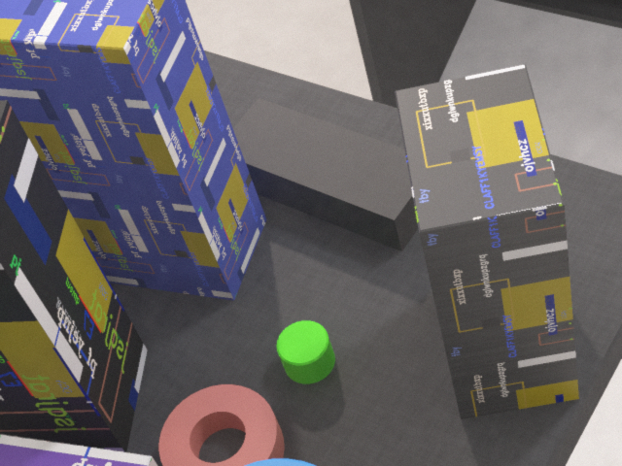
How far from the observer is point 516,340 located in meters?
0.631

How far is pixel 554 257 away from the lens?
58.1 centimetres

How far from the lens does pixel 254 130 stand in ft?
2.669

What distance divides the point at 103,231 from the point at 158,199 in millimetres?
63

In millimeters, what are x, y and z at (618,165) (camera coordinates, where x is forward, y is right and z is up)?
(1625, 398, 87)

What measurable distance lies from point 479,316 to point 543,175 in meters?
0.086

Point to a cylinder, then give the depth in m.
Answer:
[305, 351], 0.709 m

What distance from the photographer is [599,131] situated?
166.7cm

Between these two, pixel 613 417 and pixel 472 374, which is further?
pixel 613 417

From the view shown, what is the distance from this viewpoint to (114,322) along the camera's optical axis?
2.328 ft

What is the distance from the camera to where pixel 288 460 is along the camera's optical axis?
1.751 feet

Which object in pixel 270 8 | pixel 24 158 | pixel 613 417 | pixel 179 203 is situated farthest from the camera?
pixel 270 8

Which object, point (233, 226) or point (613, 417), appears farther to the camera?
point (613, 417)

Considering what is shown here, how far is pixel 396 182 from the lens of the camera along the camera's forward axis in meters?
0.762

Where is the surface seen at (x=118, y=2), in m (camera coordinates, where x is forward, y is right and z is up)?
(0.630, -0.097, 0.116)

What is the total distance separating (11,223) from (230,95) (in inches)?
12.59

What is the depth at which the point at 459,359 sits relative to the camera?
0.641m

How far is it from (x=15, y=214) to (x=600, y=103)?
1236 millimetres
